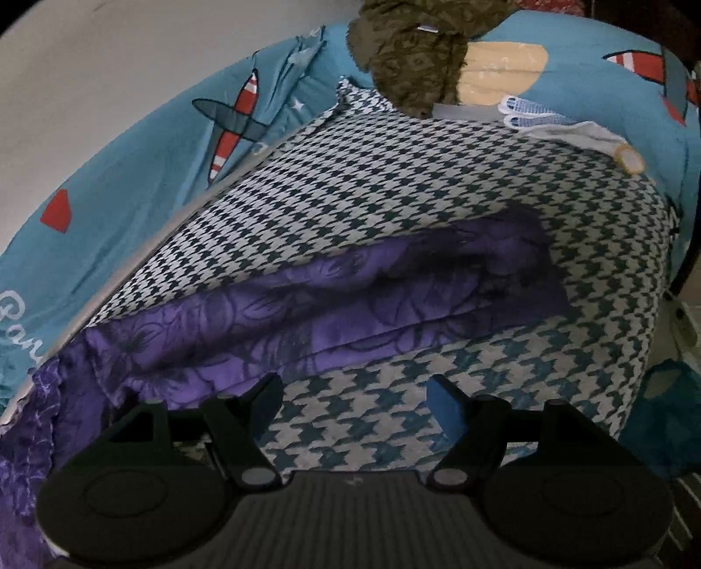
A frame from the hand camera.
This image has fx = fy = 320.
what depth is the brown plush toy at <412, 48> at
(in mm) 319
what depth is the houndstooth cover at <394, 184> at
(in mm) 315
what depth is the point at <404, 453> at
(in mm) 165
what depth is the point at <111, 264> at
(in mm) 376
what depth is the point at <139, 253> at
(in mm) 388
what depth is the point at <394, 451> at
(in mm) 167
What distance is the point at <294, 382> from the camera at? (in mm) 213
